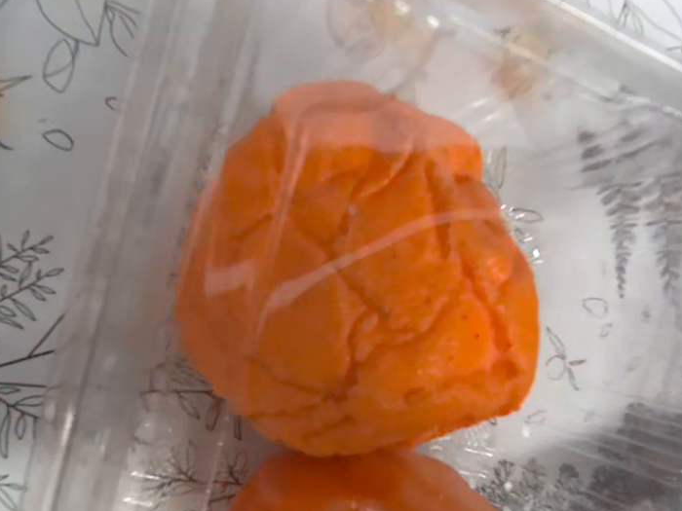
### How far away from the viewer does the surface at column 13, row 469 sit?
~136 mm.

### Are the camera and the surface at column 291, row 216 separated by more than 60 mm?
Yes.

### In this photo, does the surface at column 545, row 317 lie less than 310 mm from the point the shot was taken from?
Yes.

